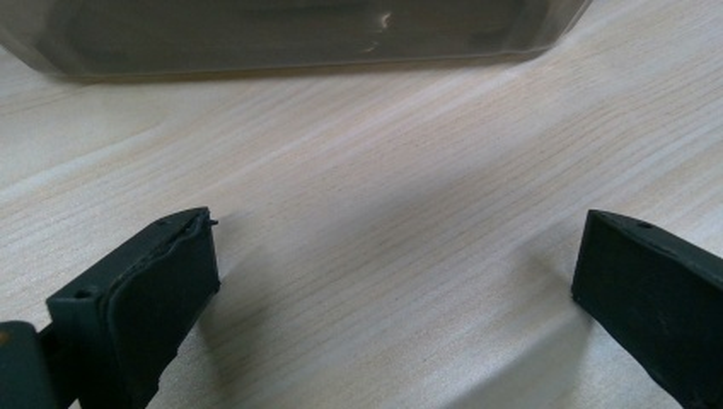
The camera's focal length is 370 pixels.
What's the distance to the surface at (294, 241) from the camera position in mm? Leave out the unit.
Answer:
109
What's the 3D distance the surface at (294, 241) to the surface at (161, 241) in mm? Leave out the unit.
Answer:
42
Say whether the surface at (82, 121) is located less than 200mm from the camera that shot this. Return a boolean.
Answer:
True
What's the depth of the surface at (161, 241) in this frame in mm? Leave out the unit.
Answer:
71
